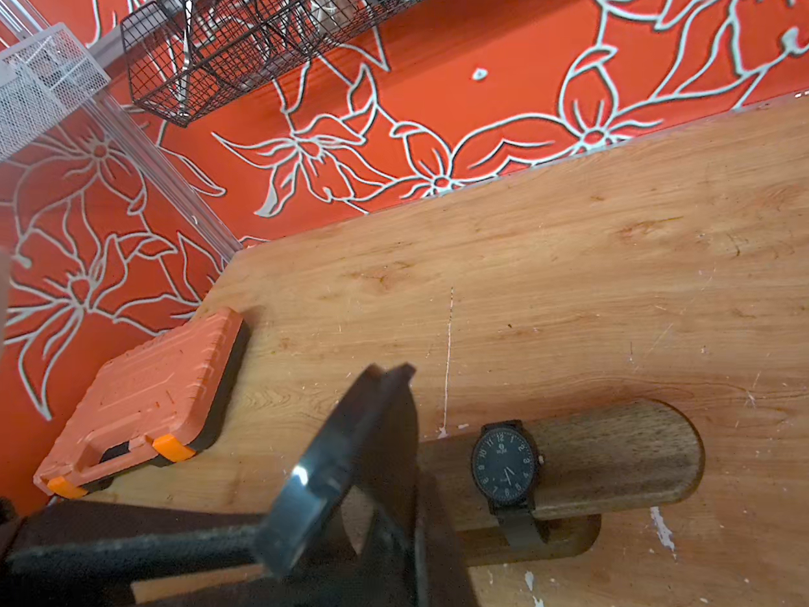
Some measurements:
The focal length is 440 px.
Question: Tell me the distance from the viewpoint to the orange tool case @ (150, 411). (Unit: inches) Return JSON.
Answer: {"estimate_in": 18.5}

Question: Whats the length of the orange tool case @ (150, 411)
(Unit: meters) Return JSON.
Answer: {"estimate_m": 0.241}

